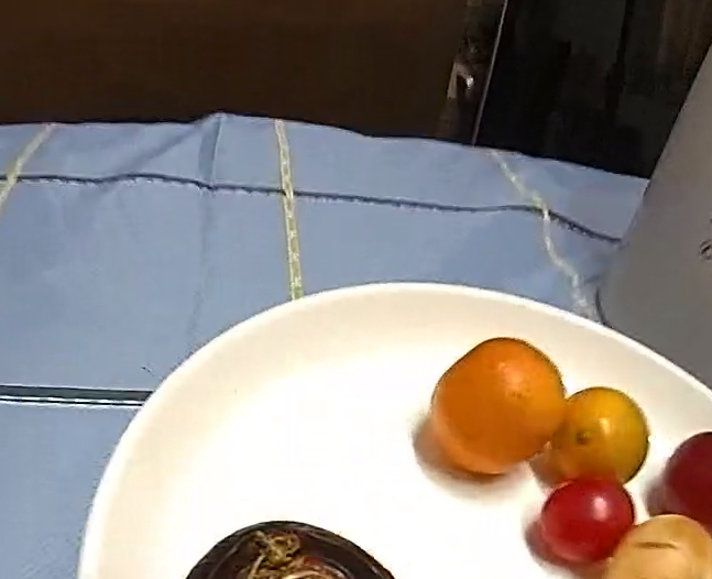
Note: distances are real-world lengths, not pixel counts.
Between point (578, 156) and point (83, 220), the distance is 0.981 m.
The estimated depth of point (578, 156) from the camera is 1.128 m.
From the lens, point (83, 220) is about 0.321 m away.
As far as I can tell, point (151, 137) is 0.411 m from the camera.
